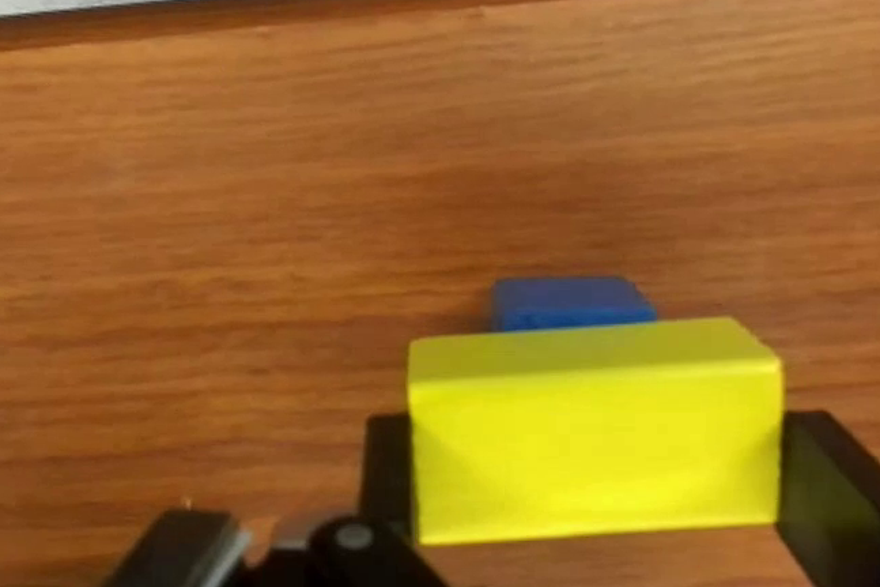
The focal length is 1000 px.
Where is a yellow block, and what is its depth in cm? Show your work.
Pixel: (593, 428)
Opposite edges: (591, 329), (604, 531)
Span in the image = sqrt((604 - 591)^2 + (531 - 329)^2) = 202 px
Real span ≈ 3.6 cm
Distance from the camera = focal length * real span / span in the image = 1000 * 3.6 / 202 = 17.8 cm
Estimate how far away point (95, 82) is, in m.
0.210
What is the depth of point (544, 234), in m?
0.216
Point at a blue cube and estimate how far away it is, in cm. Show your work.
Pixel: (556, 301)
Opposite edges: (493, 306), (645, 298)
Span in the image = sqrt((645 - 493)^2 + (306 - 298)^2) = 152 px
Real span ≈ 3.1 cm
Distance from the camera = focal length * real span / span in the image = 1000 * 3.1 / 152 = 20.4 cm
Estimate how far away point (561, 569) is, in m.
0.237
